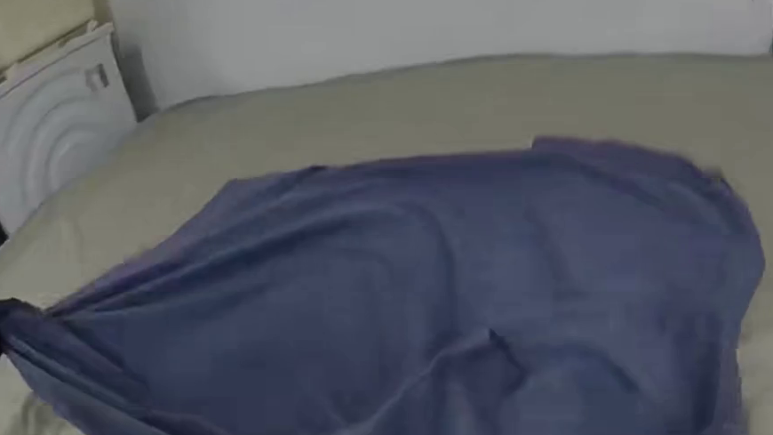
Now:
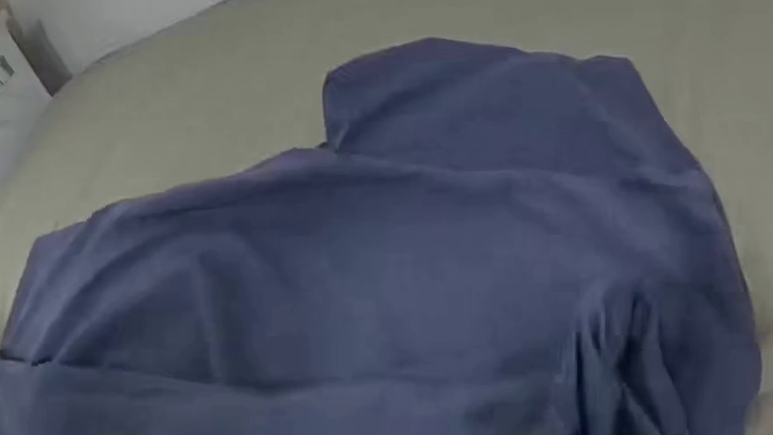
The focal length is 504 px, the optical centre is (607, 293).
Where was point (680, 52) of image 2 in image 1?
[721, 172]
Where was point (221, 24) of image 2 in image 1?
[329, 99]
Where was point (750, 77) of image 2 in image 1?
[768, 190]
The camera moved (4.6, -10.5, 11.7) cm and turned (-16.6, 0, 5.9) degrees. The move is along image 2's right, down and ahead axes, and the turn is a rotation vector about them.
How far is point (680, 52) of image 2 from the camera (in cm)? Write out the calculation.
In image 1: (721, 172)
Lens distortion: too large to triangulate
Depth: about 32.9 cm
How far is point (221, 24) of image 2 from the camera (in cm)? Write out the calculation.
In image 1: (329, 99)
Lens distortion: too large to triangulate
Depth: about 59.7 cm
